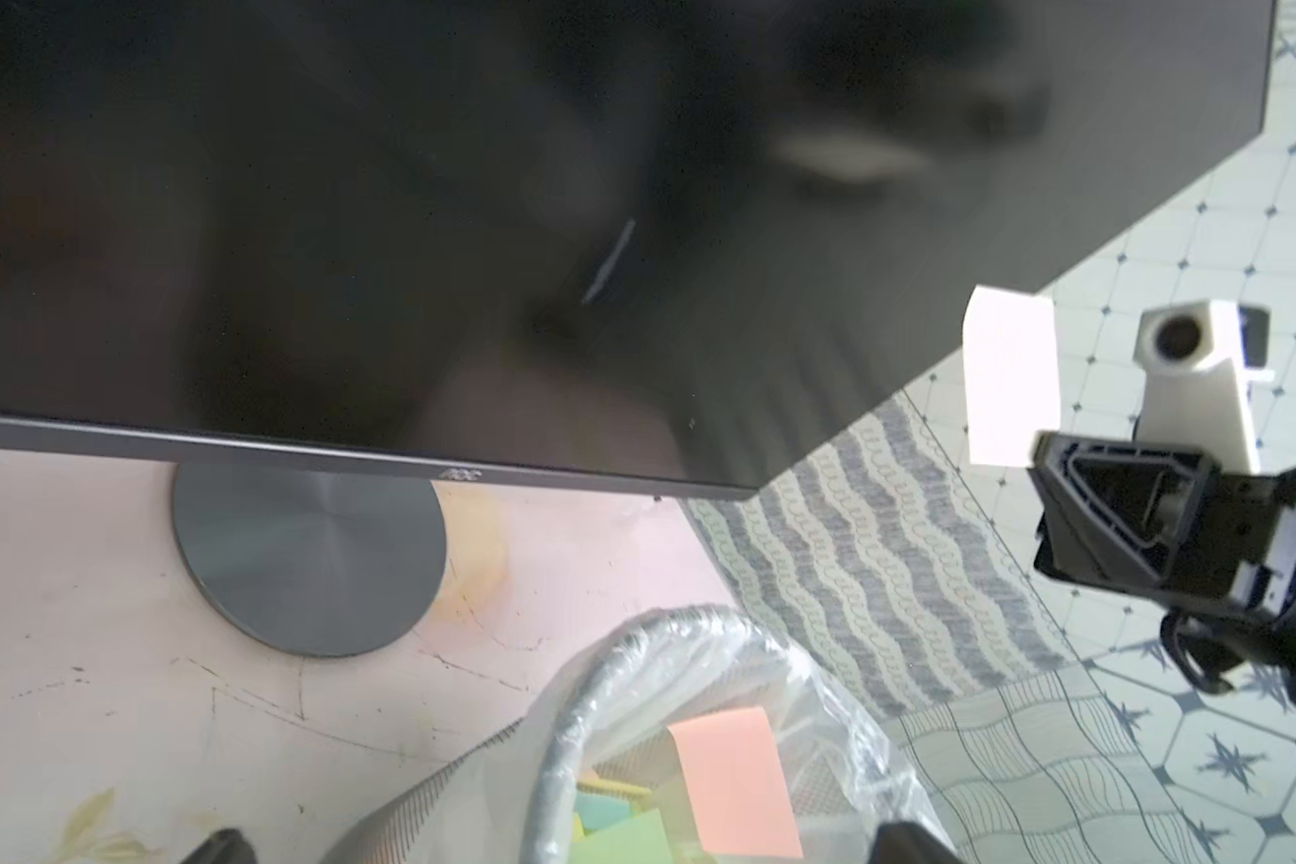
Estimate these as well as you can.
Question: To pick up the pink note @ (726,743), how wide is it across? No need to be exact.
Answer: 49 mm

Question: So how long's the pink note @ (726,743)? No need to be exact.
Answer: 72 mm

